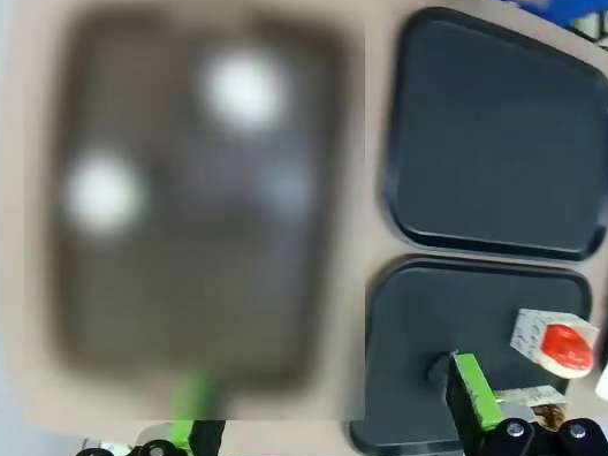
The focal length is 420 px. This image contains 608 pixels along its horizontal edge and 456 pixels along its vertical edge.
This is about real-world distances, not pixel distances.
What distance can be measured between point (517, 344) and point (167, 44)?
528 millimetres

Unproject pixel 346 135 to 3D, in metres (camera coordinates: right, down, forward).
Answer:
(0.041, -0.093, 0.409)

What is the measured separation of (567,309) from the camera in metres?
0.483

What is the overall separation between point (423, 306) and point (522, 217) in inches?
6.38

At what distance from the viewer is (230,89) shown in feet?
1.262

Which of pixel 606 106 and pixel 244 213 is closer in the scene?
pixel 244 213

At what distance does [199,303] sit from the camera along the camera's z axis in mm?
416

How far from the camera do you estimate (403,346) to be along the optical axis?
45.5 centimetres

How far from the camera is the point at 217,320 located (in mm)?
421

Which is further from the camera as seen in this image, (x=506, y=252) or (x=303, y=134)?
(x=506, y=252)

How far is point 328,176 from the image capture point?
1.354 ft

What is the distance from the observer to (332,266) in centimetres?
42.9

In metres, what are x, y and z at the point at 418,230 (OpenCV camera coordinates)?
(0.122, 0.003, 0.434)

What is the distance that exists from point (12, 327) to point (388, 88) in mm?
499

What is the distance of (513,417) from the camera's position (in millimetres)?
103

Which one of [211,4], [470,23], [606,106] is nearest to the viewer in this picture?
[211,4]

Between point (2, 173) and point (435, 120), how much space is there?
46.9 cm

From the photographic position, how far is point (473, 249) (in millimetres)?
448

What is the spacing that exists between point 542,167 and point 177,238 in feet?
1.388

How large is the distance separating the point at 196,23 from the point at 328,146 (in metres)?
0.182

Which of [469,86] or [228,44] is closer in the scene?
[228,44]

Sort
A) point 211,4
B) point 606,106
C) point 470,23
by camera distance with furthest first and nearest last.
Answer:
point 606,106, point 470,23, point 211,4

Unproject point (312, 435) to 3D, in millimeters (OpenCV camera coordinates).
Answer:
(9, 251, 463)
